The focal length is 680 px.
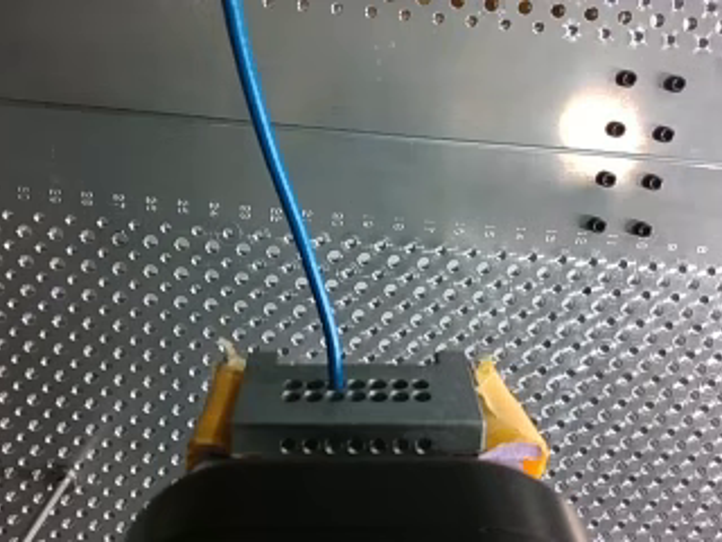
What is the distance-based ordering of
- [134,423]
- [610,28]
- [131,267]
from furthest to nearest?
1. [134,423]
2. [131,267]
3. [610,28]

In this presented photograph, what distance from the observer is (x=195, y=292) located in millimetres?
452

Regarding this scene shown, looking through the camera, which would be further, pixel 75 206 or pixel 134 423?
pixel 134 423

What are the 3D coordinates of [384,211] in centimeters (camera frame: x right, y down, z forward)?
(1.5, -3.9, 44.0)

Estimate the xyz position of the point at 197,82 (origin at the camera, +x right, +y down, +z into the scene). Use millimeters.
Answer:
(-99, -114, 414)

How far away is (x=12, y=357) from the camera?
46.1 cm

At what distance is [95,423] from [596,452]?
360mm

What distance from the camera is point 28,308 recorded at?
0.450 m

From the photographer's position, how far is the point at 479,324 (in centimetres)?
46.5

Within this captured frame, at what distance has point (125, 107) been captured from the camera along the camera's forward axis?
0.417m

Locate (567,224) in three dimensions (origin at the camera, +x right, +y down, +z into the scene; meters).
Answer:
(0.134, -0.030, 0.446)

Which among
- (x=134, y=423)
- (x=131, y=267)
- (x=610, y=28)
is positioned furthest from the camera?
(x=134, y=423)

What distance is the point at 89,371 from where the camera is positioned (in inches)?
18.28

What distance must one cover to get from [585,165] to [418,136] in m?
0.108

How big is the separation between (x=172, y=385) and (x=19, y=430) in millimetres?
116

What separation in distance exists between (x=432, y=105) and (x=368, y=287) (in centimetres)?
12.4

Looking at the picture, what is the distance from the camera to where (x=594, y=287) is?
45.9 cm

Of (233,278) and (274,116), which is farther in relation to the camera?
(233,278)

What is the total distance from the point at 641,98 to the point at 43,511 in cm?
46.6

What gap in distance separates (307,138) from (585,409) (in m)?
0.271

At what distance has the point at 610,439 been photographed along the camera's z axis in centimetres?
49.2

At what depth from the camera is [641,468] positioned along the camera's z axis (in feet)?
1.641

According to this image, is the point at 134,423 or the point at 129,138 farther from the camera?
the point at 134,423
